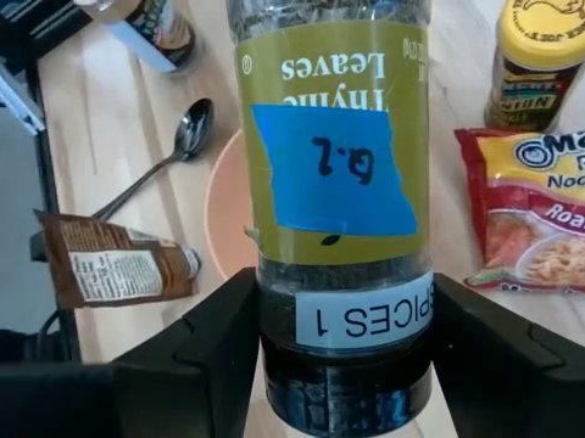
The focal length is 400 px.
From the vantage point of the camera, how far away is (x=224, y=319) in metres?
0.074

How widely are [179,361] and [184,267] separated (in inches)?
11.44

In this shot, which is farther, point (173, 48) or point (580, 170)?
point (173, 48)

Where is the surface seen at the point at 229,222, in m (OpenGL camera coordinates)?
(-0.045, -0.002, -0.287)

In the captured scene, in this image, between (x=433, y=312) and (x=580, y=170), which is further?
(x=580, y=170)

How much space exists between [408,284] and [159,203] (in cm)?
34.5

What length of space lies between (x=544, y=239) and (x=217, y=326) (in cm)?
21.4

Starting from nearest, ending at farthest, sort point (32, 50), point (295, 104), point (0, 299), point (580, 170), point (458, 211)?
point (295, 104) → point (580, 170) → point (458, 211) → point (32, 50) → point (0, 299)

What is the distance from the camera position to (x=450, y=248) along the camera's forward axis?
280mm

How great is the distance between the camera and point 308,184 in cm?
7.5

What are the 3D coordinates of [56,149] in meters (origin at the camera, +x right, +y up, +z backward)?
(-0.271, 0.081, -0.463)

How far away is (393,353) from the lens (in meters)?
0.081

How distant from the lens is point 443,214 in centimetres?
28.7

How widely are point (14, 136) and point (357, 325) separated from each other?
2254mm

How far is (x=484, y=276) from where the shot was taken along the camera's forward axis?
0.789ft

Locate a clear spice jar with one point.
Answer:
[332,158]

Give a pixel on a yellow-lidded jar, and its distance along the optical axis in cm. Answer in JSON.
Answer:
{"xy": [545, 61], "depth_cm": 18.9}

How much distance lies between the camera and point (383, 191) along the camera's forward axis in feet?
0.247

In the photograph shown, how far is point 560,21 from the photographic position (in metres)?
0.182
